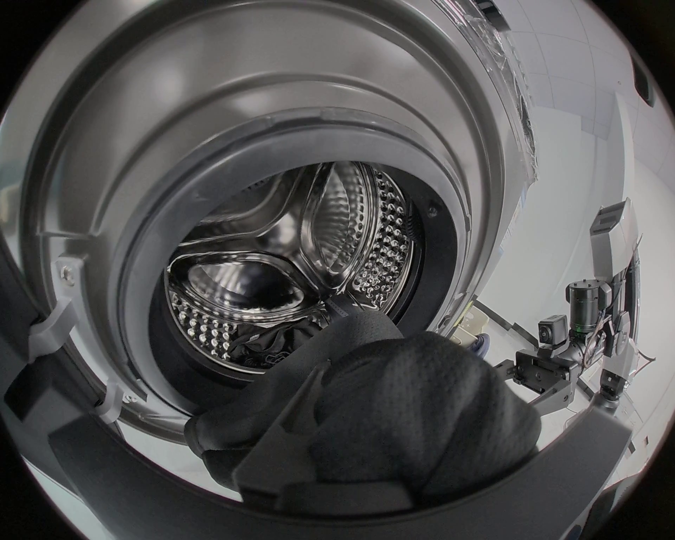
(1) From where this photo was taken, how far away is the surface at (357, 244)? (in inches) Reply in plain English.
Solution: The surface at (357, 244) has a depth from the camera of 19.1 inches.
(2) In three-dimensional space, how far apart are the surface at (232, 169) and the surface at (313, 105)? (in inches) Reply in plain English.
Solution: The distance from the surface at (232, 169) to the surface at (313, 105) is 1.7 inches.
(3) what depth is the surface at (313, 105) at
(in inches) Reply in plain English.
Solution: Along the camera's viewing axis, the surface at (313, 105) is 2.4 inches out.
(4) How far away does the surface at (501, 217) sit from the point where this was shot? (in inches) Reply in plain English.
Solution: Looking through the camera, the surface at (501, 217) is about 7.4 inches away.
